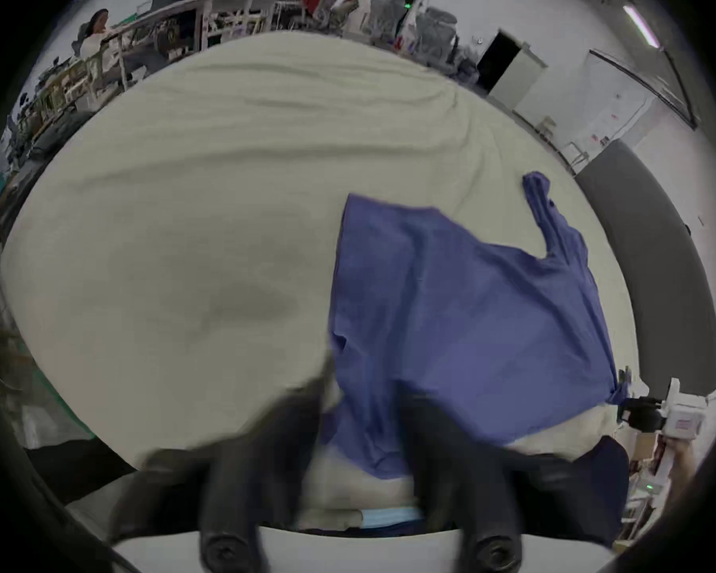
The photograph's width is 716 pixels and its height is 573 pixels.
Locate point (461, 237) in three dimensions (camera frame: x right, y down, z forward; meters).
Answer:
(0.112, -0.053, 0.226)

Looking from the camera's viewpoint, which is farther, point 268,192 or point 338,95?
point 338,95

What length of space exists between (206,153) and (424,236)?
0.25 metres

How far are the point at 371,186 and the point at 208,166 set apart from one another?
0.564ft

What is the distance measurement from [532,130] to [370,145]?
26.599 ft

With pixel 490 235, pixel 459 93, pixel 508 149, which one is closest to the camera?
pixel 490 235

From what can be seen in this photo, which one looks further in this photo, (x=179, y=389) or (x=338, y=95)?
(x=338, y=95)

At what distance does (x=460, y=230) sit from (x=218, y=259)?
0.776 feet

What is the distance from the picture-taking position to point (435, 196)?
247 mm

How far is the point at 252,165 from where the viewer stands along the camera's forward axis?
0.617ft

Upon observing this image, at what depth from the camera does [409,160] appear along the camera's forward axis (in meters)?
0.26

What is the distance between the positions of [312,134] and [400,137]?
0.443ft

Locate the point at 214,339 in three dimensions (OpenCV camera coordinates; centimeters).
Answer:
(-9.7, 3.6, 13.0)

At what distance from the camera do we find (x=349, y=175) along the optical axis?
0.22m

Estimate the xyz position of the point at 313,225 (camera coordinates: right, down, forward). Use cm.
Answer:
(-3.7, -5.1, 18.2)

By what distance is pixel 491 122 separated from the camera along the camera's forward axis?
55.3 cm

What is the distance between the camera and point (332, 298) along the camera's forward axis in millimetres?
168

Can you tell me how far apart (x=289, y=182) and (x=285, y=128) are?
101 millimetres

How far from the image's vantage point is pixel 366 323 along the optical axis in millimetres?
167

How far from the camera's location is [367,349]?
0.16 meters

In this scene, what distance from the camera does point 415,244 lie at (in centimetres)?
20.3

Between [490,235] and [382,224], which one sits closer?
[382,224]

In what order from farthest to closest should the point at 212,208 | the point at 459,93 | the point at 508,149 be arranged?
the point at 459,93 > the point at 508,149 > the point at 212,208
